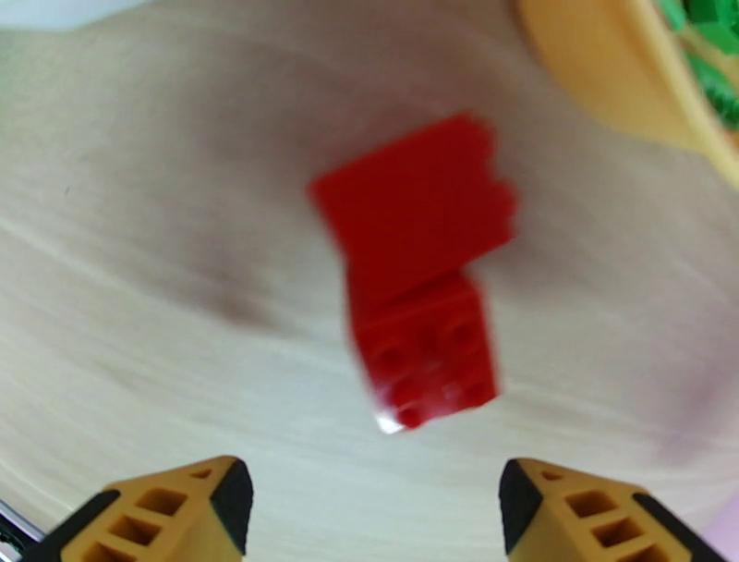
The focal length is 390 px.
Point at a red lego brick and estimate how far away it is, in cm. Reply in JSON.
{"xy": [414, 209], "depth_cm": 8.1}
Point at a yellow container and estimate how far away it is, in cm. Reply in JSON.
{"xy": [614, 55], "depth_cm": 5.6}
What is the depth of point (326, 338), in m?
0.125
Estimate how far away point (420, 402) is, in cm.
8.9
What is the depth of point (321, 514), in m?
0.157
